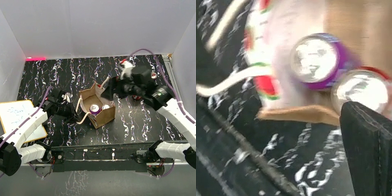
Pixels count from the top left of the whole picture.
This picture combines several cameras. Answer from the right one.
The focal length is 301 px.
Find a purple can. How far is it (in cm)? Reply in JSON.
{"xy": [316, 60], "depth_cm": 32.9}
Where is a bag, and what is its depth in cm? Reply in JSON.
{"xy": [363, 8], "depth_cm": 42.3}
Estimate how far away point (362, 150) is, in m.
0.118
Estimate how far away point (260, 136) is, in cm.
48.3
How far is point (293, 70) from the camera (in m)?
0.344
